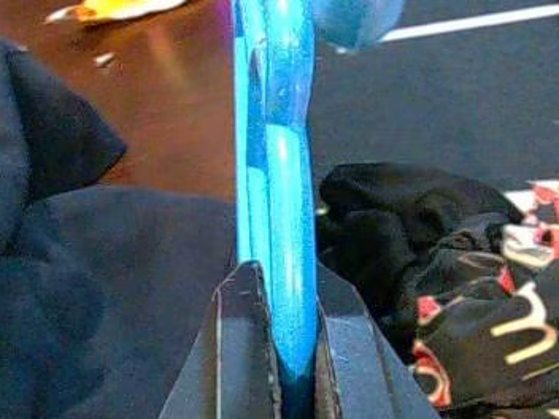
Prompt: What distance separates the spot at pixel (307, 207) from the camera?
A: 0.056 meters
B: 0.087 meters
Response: B

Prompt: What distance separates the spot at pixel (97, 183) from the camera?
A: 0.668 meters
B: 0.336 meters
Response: B

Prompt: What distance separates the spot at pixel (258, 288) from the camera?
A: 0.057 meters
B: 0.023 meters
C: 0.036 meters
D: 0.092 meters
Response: D

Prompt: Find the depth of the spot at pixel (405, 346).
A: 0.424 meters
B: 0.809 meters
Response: A

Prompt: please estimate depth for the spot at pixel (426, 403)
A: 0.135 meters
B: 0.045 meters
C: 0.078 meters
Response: C

